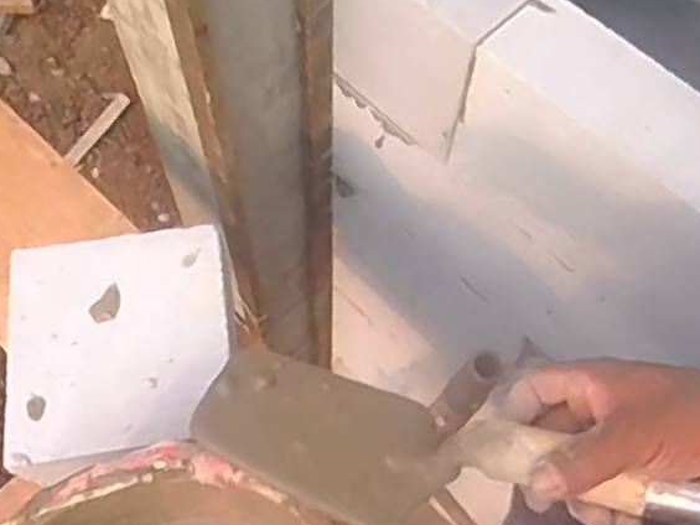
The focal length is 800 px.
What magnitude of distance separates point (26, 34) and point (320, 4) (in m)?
2.064

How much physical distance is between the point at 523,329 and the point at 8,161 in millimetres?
646

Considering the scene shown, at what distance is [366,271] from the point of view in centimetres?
132.4

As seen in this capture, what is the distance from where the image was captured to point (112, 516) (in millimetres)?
636

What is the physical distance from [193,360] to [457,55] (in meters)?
0.368

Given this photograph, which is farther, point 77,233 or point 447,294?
point 447,294

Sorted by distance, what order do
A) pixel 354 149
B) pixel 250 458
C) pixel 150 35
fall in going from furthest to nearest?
pixel 354 149
pixel 150 35
pixel 250 458

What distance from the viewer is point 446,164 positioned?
0.882 m

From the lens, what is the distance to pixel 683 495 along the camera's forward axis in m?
0.413

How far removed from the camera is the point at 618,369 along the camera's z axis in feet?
1.415

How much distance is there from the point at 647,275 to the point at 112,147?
82.69 inches

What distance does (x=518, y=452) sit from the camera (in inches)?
17.07

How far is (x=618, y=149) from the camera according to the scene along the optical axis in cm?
67.3

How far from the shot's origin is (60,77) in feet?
8.447

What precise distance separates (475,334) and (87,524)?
2.127 feet

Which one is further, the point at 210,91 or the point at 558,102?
the point at 210,91

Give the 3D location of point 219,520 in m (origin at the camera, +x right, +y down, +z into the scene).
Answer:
(-0.105, 0.208, 0.655)

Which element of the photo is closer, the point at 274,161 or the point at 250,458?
the point at 250,458

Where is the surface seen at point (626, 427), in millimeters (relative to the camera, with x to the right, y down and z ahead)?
(140, 84, 408)

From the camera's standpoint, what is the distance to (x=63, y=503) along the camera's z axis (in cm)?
55.7

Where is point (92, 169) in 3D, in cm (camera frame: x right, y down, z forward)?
(-81.8, -29.8, 253.9)

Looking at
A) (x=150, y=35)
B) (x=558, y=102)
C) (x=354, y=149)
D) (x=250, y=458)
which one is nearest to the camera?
(x=250, y=458)

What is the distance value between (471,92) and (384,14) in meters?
0.117
